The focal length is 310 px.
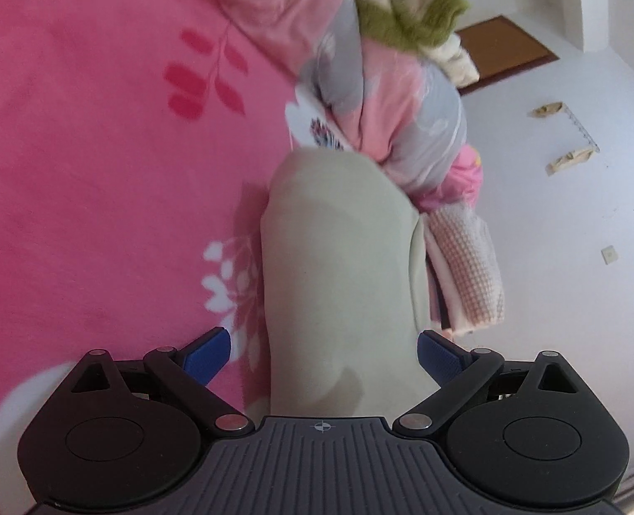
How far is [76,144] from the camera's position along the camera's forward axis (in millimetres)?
110

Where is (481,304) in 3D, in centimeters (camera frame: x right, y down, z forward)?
(34.1, 9.7, 57.9)

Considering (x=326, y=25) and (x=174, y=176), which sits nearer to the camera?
(x=174, y=176)

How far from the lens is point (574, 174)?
127.6cm

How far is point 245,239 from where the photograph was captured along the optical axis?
0.205 m

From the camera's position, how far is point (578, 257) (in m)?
1.174

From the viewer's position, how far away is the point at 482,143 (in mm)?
1664

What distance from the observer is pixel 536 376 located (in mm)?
70

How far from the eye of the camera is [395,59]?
1.413ft

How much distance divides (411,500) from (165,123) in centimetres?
22.1

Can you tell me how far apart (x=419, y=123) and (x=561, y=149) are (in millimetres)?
1546

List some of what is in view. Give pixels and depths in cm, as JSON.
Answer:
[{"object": "rolled quilt", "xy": [406, 111], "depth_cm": 50.7}, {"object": "pink floral bed cover", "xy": [115, 173], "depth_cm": 12.9}]

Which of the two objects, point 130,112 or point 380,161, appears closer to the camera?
point 130,112

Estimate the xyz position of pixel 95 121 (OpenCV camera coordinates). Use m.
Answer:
(-0.119, -0.072, 0.123)

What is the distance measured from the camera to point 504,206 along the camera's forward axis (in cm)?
148.8

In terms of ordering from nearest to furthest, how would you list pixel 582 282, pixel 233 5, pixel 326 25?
pixel 233 5 < pixel 326 25 < pixel 582 282

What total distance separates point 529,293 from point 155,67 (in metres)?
1.651

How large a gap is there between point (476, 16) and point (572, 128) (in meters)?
1.475
